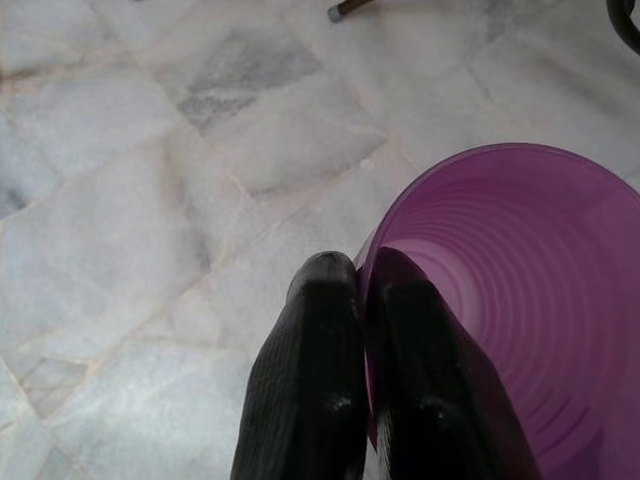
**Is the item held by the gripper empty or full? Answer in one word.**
Empty

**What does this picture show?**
Two black gripper fingers pinch the rim of a purple plastic cup above a grey and white marble-look floor.

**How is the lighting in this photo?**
The lighting is rather dim and soft, with the gripper fingers looking very dark.

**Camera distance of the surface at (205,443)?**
roughly 66.5 centimeters

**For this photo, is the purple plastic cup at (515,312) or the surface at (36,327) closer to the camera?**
the purple plastic cup at (515,312)

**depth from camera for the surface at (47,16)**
roughly 86.4 centimeters

